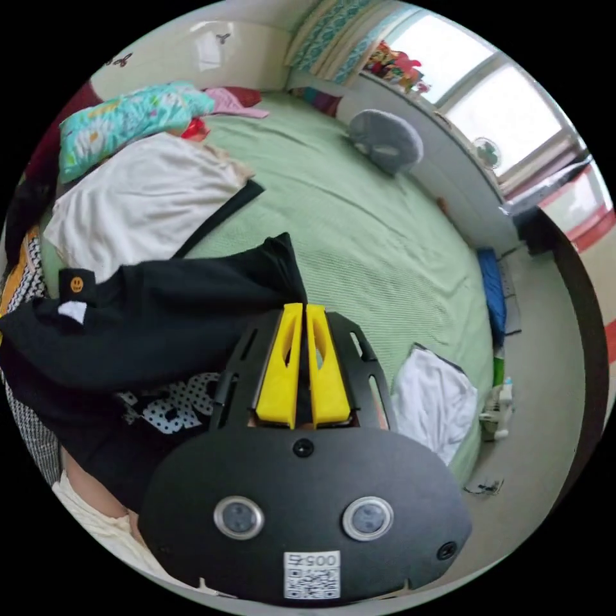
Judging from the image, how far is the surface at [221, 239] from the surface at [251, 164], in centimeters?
It's about 29.8 cm.
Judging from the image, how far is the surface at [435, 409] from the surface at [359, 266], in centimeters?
It's about 37.8 cm.
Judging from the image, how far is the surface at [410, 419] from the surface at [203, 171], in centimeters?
It's about 62.1 cm.
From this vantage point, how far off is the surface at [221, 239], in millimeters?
315 mm from the camera.
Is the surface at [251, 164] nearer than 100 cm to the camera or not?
Yes
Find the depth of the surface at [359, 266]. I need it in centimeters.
Approximately 42.1 cm.
